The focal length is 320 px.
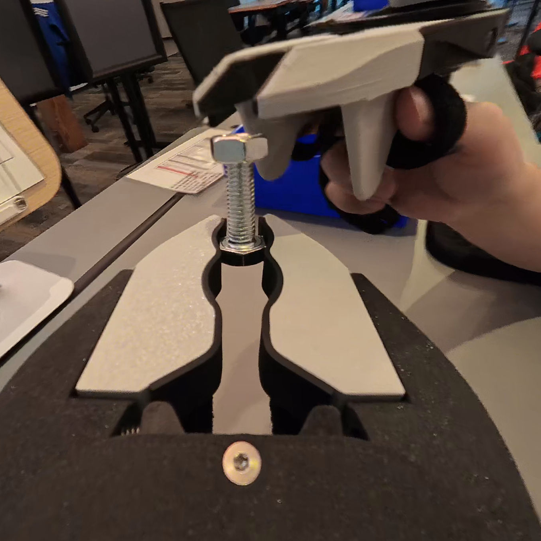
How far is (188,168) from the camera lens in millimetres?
637

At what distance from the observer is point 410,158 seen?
5.24 inches

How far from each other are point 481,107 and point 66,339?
19.3 centimetres

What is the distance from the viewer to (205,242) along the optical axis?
4.16 inches

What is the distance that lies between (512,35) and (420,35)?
5.771 meters

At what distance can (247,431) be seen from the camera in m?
0.279

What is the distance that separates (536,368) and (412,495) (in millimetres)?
332

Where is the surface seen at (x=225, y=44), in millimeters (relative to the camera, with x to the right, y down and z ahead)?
(-185, -924, 1202)

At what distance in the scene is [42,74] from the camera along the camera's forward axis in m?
0.815

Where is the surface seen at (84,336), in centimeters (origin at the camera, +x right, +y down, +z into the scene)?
(-4.3, 1.5, 7.2)

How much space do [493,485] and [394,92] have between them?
11.6 centimetres

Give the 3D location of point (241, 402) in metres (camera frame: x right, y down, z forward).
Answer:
(-0.028, 0.114, 0.295)

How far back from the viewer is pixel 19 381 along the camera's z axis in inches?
2.46

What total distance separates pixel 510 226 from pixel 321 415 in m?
0.247

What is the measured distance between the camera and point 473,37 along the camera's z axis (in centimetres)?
10.7

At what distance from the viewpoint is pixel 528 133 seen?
686 mm

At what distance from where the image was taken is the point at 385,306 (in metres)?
0.089

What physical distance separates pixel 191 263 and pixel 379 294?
5.5 centimetres
